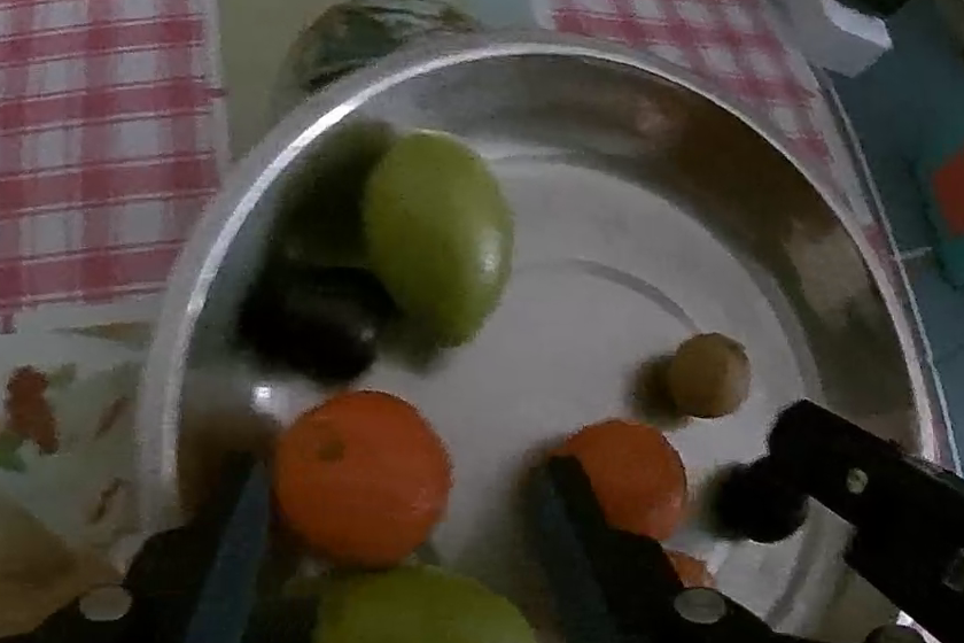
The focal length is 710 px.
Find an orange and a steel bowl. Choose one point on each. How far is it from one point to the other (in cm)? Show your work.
Orange: at (359, 467), depth ≈ 14.3 cm
Steel bowl: at (666, 218), depth ≈ 21.8 cm
Difference across the image ≈ 11.3 cm
Depth difference = 21.8 − 14.3 = 7.5 cm
Distance = √(difference across the image² + depth difference²) = √(11.3² + 7.5²) = 13.6 cm
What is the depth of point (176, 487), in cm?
13.4
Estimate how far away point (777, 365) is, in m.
0.210
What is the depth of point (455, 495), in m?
0.176
